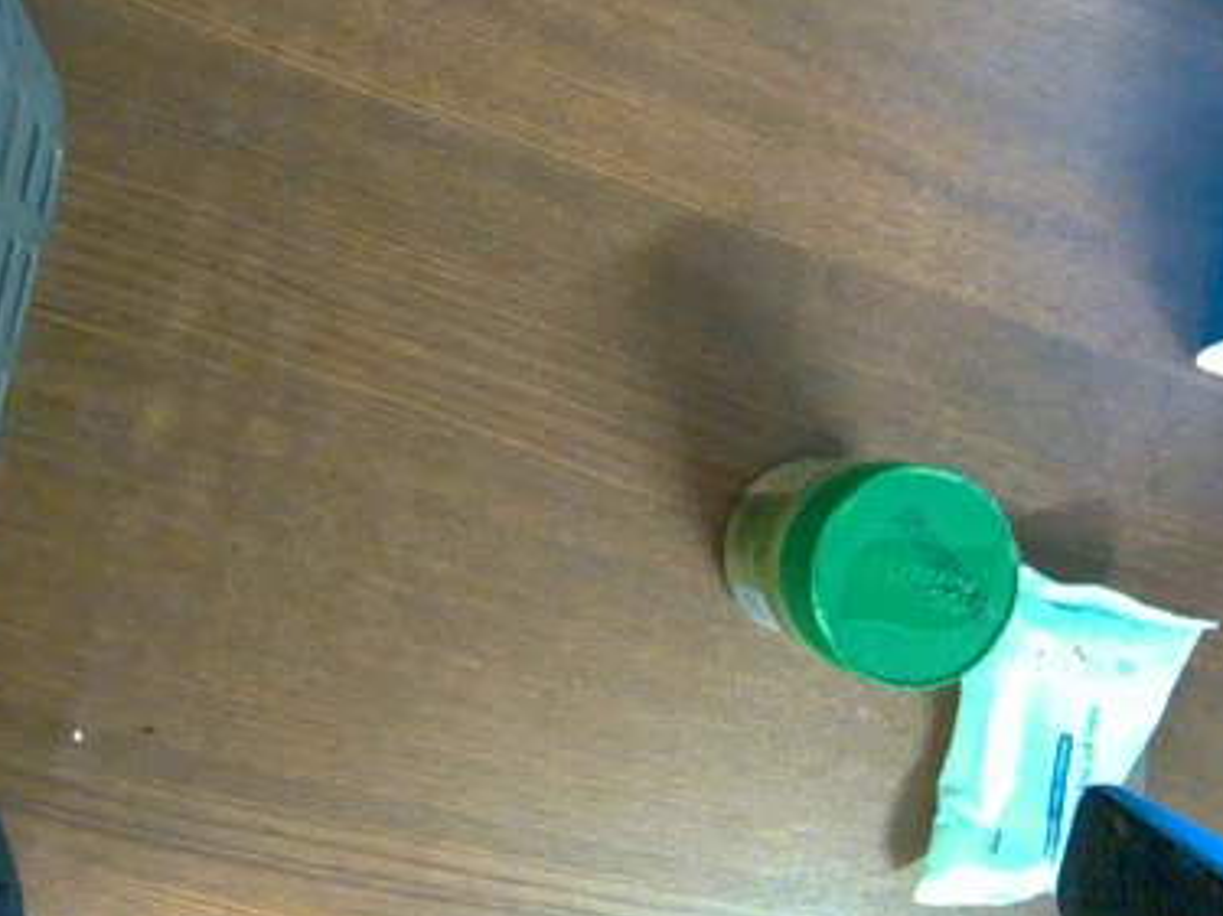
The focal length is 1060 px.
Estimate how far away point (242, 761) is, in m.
0.364
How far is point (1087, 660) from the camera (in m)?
0.378
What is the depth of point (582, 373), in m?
0.380
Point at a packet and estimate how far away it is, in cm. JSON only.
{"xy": [1061, 699], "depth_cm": 38.4}
